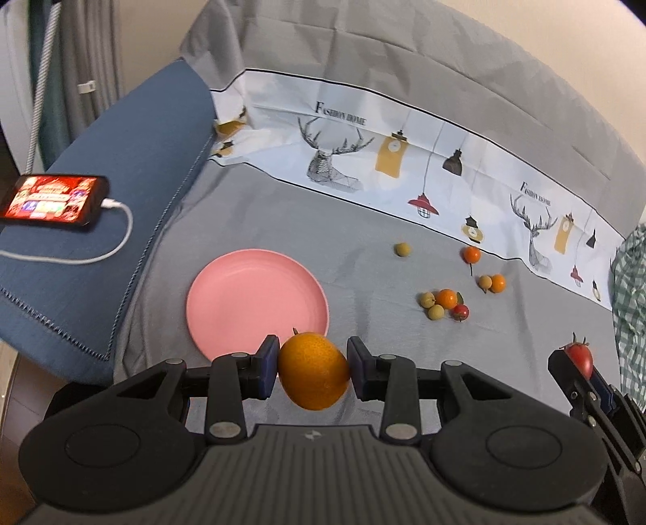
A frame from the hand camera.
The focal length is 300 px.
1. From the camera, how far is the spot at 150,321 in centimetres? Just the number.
36.1
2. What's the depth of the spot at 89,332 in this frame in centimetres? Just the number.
26.4
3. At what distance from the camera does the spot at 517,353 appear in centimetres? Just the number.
49.3
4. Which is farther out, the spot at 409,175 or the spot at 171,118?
spot at 409,175
